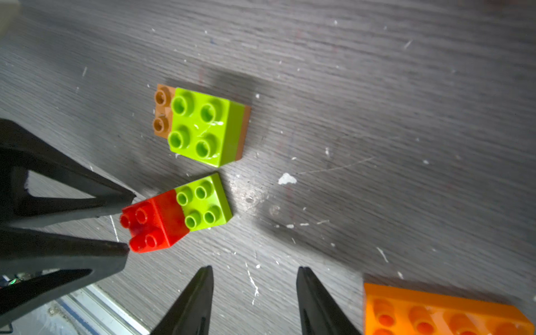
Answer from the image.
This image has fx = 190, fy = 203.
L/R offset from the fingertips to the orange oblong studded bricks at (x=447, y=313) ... right: 9 centimeters
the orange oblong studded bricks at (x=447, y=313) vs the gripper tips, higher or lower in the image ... lower
